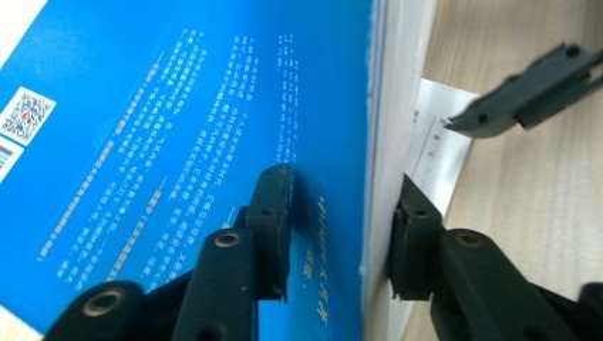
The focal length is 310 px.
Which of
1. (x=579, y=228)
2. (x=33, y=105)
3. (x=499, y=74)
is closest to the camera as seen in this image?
(x=579, y=228)

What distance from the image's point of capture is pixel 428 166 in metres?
0.158

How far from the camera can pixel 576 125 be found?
0.152 metres

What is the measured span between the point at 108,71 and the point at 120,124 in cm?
4.0

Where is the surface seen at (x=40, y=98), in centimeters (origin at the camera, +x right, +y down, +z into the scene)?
(-16.4, -4.5, 19.2)

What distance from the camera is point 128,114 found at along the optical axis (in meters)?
0.177

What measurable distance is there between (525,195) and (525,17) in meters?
0.104

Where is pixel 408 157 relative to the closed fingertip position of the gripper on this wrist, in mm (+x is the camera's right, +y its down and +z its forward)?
(46, -15, 47)

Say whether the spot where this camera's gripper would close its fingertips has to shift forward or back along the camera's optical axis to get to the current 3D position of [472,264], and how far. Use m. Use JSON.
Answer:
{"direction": "back", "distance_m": 0.054}

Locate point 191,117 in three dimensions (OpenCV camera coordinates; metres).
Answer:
(-0.061, -0.030, 0.170)

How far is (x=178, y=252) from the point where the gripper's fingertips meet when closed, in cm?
8.3

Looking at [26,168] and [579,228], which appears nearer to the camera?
[579,228]

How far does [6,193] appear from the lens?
0.579 ft

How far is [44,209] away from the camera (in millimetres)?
169

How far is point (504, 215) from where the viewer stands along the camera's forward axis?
14.5cm

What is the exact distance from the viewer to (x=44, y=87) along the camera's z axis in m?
0.194

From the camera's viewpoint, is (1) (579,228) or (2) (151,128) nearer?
(1) (579,228)

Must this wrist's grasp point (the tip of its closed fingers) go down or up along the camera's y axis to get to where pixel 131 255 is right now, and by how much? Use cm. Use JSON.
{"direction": "down", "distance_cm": 3.4}

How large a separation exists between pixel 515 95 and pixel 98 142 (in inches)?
7.98

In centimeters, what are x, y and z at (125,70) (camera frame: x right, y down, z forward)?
(-10.7, -6.1, 18.7)

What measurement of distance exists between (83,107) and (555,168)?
0.852 feet

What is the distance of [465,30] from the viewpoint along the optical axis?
177 mm

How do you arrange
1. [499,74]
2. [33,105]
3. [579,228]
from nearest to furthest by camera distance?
1. [579,228]
2. [499,74]
3. [33,105]

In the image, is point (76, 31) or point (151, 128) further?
point (76, 31)

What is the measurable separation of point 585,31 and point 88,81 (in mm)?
286

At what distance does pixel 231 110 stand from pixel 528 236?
158 mm

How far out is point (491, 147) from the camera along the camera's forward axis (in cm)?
15.6
